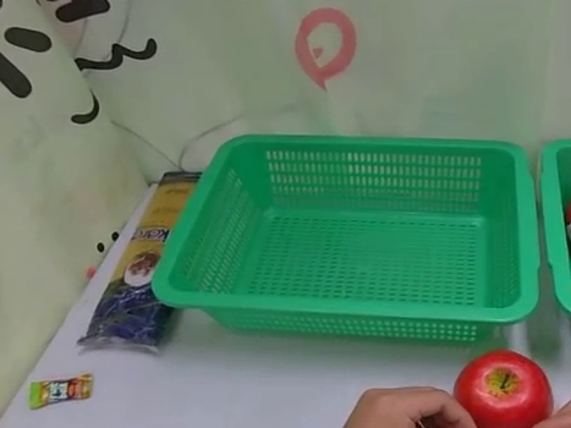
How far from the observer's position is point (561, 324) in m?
0.568

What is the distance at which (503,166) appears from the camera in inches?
24.73

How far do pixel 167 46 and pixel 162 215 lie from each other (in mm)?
214

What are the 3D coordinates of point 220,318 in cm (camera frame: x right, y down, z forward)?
(-6.1, 11.4, 59.6)

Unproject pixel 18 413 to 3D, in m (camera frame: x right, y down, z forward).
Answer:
(-0.247, 0.210, 0.607)

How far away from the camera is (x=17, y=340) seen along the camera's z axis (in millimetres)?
643

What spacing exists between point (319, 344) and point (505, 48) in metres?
0.376

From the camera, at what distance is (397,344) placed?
0.586 m

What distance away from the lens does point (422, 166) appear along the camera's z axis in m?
0.681

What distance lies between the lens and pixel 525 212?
554 millimetres

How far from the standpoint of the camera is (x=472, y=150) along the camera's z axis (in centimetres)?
63.1

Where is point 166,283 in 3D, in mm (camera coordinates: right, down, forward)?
(-107, 71, 573)

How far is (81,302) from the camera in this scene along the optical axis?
0.701 m

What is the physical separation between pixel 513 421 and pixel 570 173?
1.085 feet

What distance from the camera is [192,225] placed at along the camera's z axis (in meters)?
0.627
